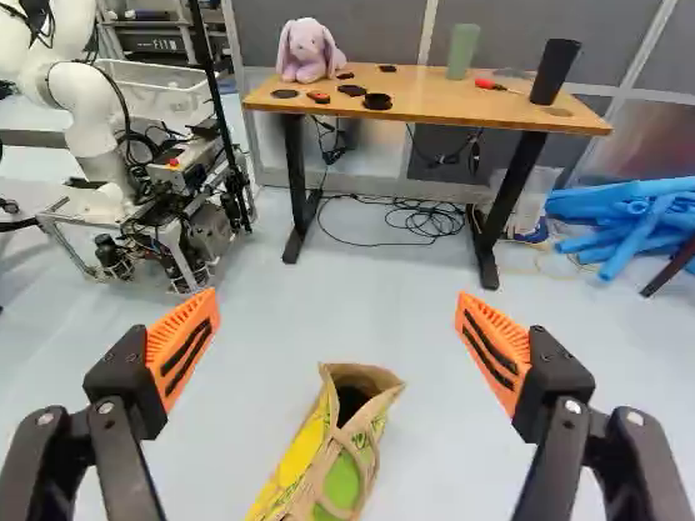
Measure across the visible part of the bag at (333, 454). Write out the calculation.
Actual span ≈ 20.4 cm
Endpoints: (295, 436), (376, 475)
Span in pixels = sqrt((376 - 295)^2 + (475 - 436)^2) = 90 px
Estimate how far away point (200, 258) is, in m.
1.062
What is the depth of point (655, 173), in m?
1.304
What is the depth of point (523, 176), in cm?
100.4
